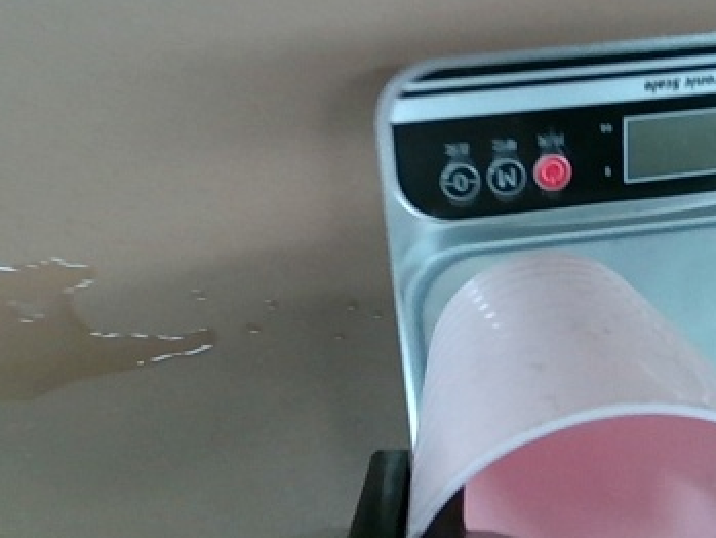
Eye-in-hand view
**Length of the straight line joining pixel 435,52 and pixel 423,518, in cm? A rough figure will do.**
about 16cm

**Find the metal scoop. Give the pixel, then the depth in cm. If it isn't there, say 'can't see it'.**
can't see it

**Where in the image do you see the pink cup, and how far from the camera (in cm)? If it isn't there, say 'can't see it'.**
622,489, 19cm

